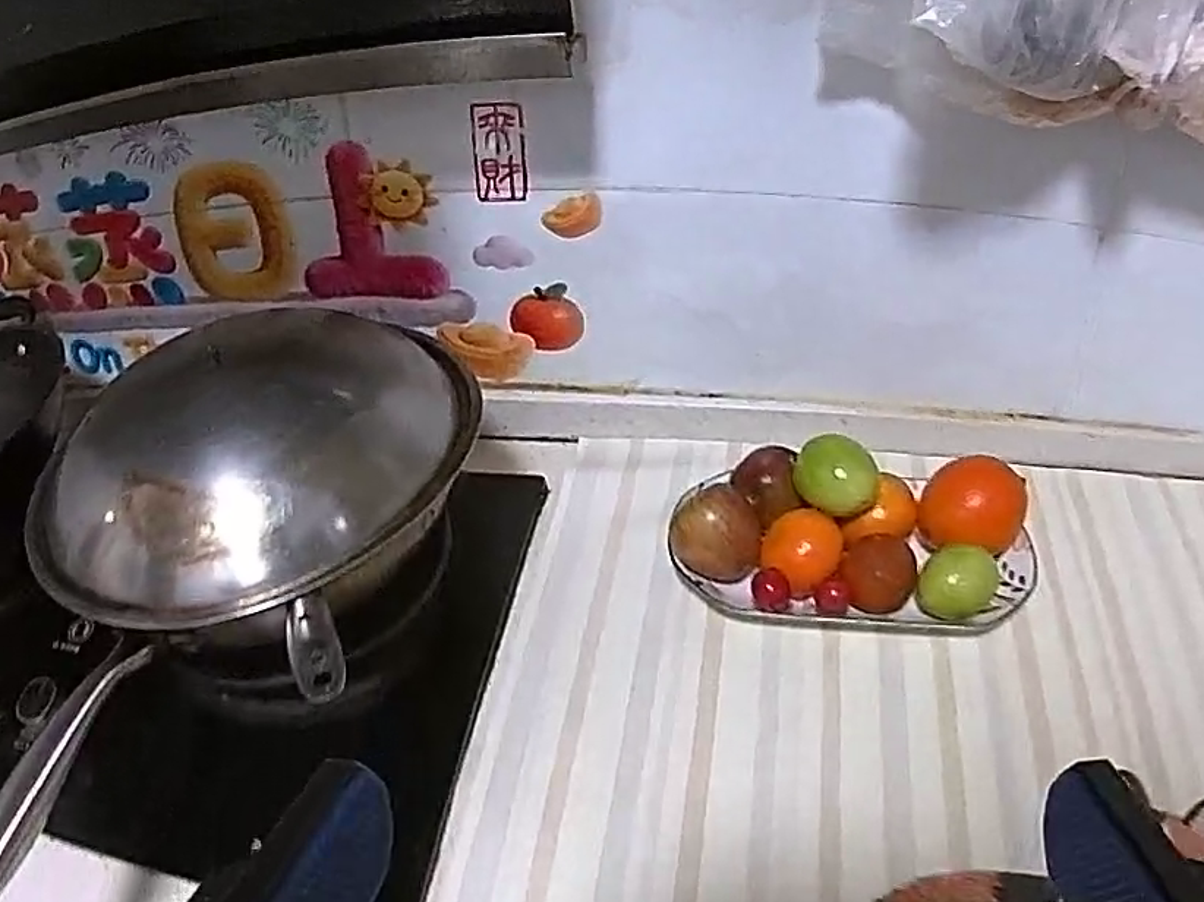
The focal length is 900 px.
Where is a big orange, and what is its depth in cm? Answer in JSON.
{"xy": [979, 497], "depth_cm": 63.2}
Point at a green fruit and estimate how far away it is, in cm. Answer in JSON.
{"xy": [832, 464], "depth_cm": 61.8}
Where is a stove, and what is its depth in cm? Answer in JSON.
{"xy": [180, 775], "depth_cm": 50.4}
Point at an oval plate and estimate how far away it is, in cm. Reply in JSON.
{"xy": [1018, 570], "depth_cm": 64.4}
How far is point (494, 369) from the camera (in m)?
0.763
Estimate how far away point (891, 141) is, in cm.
60.2
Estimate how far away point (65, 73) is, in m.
0.485
